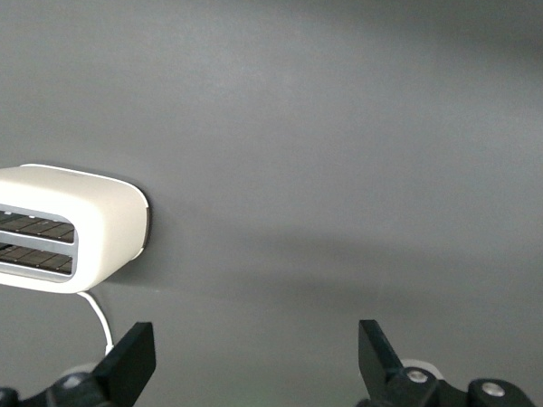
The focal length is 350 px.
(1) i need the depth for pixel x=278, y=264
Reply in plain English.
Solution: The depth is 58.8 cm.
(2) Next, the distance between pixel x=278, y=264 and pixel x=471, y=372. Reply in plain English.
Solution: That's roughly 40.2 cm.
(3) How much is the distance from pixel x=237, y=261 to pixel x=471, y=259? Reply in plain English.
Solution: Roughly 39.0 cm.
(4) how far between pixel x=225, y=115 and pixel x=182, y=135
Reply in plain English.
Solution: It comes to 7.6 cm.
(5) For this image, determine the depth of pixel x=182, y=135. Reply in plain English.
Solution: Close to 55.6 cm.
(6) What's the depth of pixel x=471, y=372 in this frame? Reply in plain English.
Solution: I'd say 60.8 cm.
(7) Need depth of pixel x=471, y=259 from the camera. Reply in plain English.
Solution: Its depth is about 57.2 cm.
